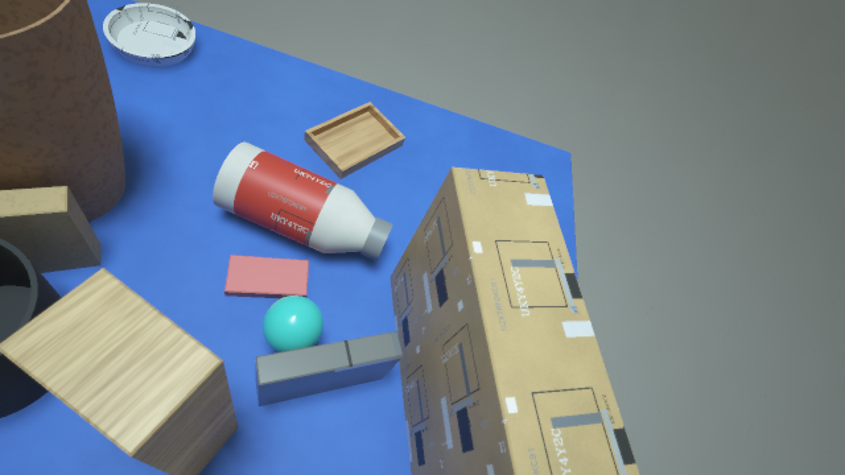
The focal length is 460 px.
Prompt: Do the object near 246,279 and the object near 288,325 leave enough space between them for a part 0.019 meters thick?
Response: No.

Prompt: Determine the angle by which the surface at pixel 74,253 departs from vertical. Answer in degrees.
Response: 0

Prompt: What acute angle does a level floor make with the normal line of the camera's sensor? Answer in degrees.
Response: 55

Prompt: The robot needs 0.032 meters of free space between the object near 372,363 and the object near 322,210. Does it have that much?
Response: Yes.

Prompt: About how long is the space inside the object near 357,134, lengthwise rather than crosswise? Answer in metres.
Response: 0.068

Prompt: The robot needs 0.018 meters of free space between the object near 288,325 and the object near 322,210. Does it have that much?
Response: Yes.

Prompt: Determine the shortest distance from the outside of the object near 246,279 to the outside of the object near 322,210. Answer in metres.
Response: 0.009

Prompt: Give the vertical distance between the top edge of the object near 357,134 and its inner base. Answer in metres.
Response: 0.008

